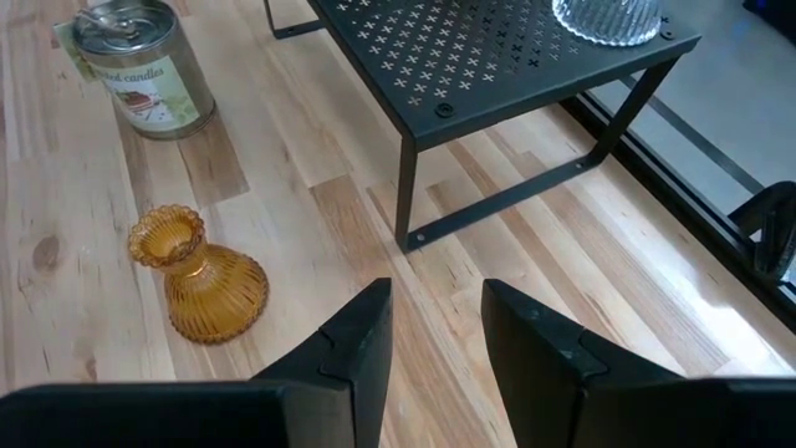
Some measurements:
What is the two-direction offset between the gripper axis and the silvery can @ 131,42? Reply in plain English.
I'd say 8.5 inches to the left and 3.1 inches up.
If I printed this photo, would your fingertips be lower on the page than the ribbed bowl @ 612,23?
Yes.
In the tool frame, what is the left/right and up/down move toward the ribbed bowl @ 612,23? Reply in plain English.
It needs 4.6 inches to the right and 3.4 inches up.
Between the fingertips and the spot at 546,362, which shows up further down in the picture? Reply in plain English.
In the picture, the spot at 546,362 appears further down.
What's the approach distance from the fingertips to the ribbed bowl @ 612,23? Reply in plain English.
That'd be 7.1 inches.
